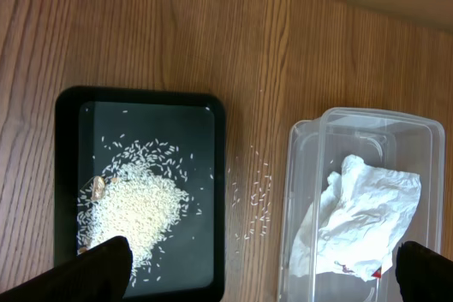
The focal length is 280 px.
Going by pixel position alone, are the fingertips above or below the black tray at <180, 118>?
Below.
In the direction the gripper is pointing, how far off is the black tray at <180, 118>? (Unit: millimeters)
287 mm.
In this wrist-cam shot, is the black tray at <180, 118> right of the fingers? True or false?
False.
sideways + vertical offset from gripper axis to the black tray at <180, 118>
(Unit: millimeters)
Left by 115 mm; down by 48 mm.
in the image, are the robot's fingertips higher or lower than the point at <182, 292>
Higher.
